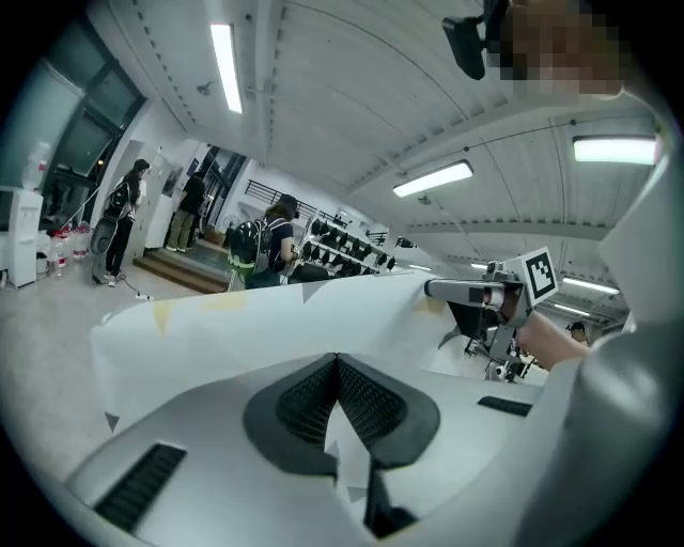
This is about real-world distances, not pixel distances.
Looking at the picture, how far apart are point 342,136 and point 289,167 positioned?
179.4 cm

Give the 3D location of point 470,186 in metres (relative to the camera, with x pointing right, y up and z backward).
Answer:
(1.872, 1.264, -1.767)

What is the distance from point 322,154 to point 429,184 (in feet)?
6.061

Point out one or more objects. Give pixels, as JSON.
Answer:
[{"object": "cloth", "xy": [267, 319]}]

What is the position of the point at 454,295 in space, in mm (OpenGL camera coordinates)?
(141, -26, -174)

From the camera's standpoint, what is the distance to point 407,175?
2.199 metres

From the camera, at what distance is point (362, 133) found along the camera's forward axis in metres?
1.693

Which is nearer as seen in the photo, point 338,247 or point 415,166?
point 415,166

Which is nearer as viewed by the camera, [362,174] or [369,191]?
[362,174]

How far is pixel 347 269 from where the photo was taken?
3.117 meters

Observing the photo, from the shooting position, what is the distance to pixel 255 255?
3.710ft

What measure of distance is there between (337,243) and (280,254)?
5.849 feet

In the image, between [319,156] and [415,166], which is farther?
[319,156]

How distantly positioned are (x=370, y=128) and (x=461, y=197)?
174.5cm

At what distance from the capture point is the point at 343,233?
2936mm

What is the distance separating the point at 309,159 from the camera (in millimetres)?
2687

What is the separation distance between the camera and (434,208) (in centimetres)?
283.5

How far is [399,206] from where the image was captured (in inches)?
132.89
